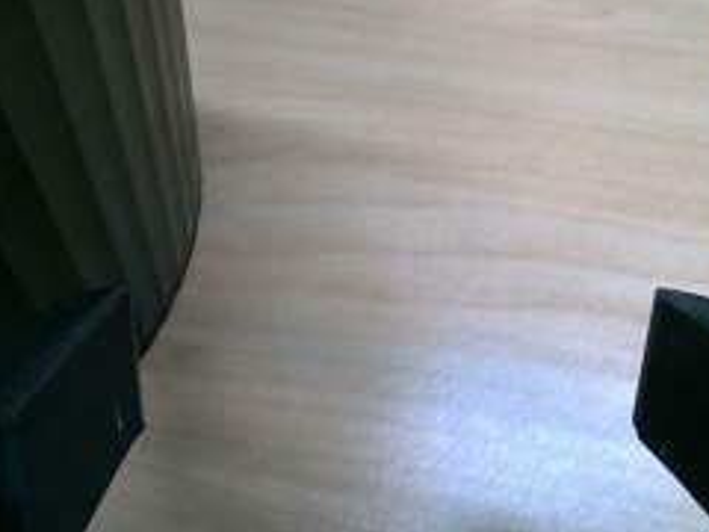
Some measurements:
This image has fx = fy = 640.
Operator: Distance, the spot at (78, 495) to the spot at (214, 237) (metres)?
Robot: 0.095m.
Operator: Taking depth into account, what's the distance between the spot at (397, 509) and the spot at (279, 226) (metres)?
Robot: 0.075m.
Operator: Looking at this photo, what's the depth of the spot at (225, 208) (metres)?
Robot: 0.166m.
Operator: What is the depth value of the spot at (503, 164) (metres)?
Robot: 0.181m.
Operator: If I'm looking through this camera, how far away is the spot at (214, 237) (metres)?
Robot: 0.161m.
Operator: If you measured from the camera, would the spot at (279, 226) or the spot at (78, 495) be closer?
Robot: The spot at (78, 495).
